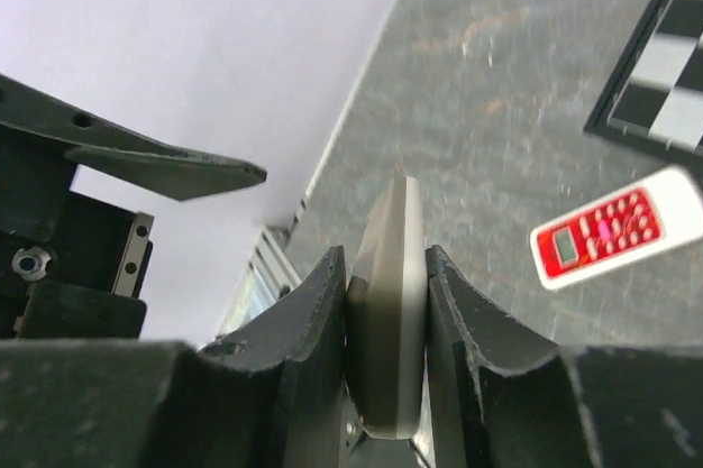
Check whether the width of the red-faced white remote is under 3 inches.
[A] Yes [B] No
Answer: A
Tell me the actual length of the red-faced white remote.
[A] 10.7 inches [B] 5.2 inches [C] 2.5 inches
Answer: B
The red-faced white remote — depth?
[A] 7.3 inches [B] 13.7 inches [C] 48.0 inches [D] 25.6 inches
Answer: B
